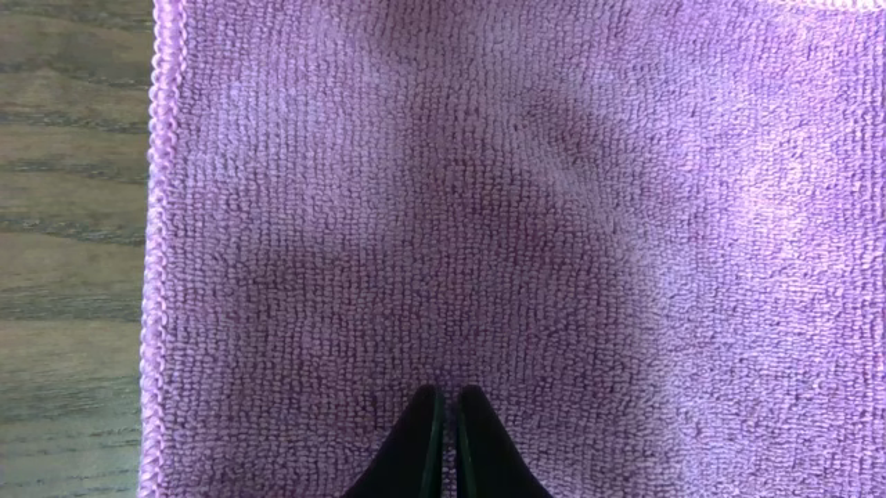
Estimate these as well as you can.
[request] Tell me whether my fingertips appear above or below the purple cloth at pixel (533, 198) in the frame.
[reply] Below
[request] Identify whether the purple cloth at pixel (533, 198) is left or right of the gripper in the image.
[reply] Right
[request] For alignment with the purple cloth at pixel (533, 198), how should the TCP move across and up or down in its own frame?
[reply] Right by 21 mm; up by 37 mm
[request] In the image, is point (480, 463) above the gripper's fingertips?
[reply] No
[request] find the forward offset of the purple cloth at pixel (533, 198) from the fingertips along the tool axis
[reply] Around 27 mm
